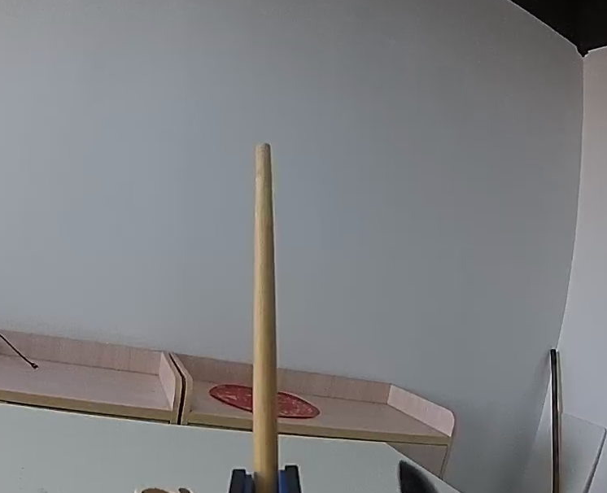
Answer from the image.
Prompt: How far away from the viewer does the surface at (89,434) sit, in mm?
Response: 727 mm.

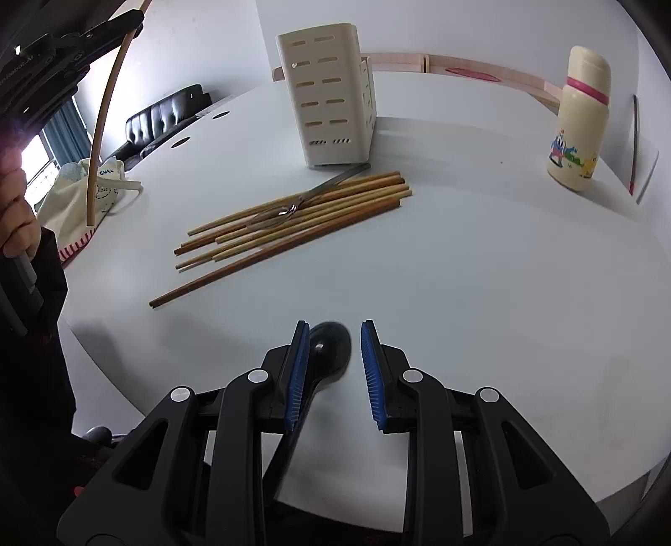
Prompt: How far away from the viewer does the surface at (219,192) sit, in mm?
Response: 296 mm.

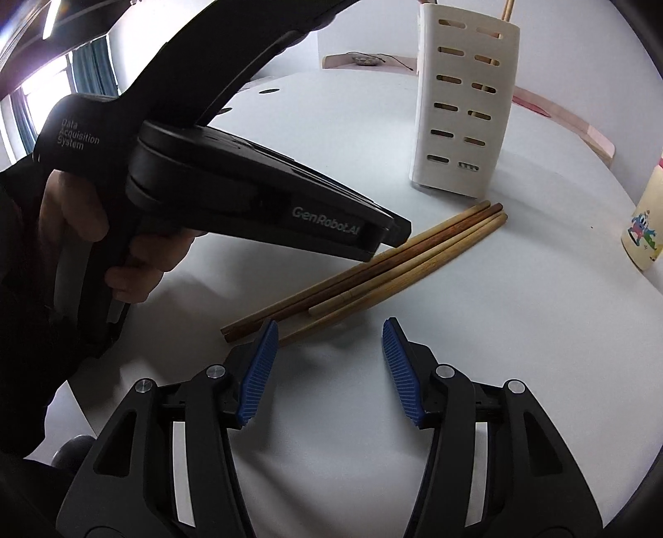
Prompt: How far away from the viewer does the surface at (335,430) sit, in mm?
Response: 99 mm.

